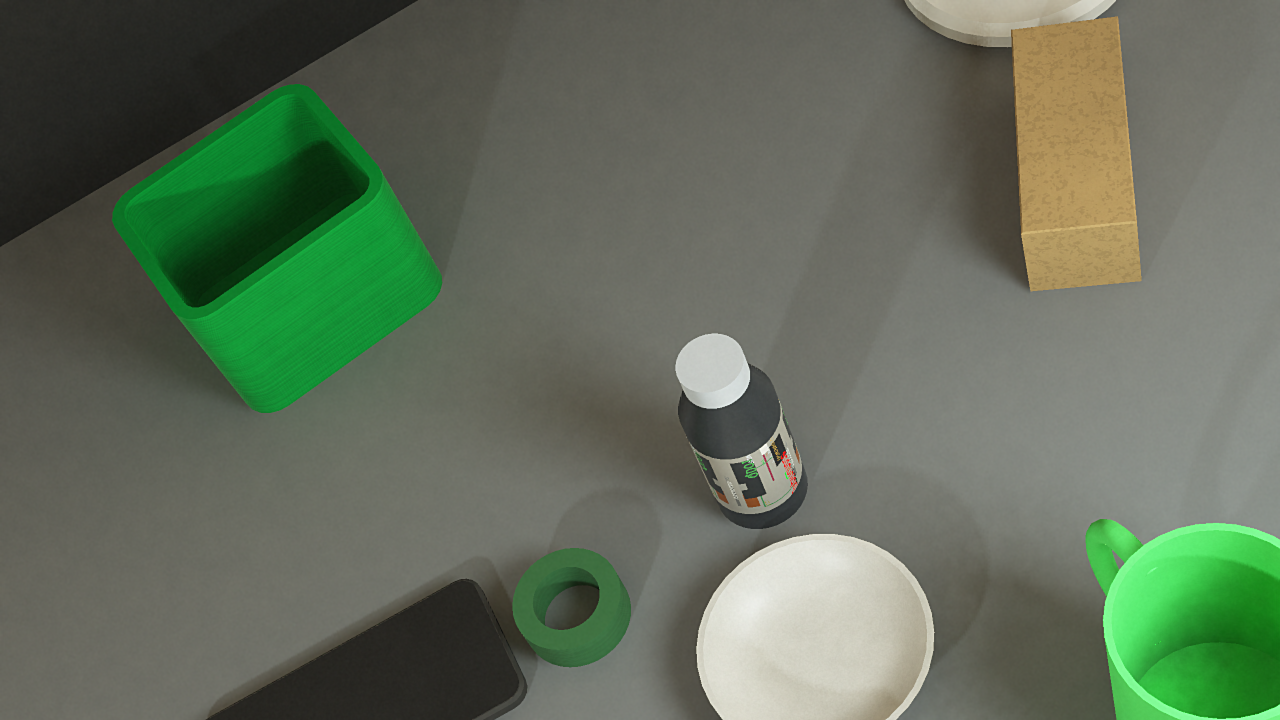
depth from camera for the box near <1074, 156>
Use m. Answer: About 0.913 m.
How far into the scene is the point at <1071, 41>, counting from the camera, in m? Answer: I'd say 0.952 m.
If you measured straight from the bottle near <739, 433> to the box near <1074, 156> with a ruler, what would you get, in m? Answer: 0.220 m or so.
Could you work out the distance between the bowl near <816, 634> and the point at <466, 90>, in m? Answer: Close to 0.412 m.
